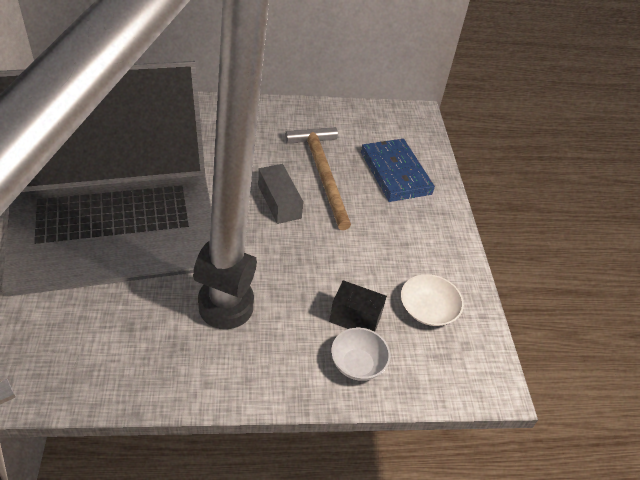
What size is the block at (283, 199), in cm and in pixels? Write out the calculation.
Real span ≈ 11.8 cm
Edges: (267, 167), (293, 219)
Span in pixels = √((293 - 267)² + (219 - 167)²) = 58 px
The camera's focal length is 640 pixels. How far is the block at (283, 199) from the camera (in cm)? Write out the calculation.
Depth = focal length · real span / span in pixels = 640 · 11.8 / 58 = 130.2 cm
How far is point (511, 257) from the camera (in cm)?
205.9
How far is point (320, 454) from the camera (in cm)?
155.1
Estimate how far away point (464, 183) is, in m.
2.284
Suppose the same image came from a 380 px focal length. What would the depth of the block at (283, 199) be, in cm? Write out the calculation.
Depth = focal length · real span / span in pixels = 380 · 11.8 / 58 = 77.3 cm
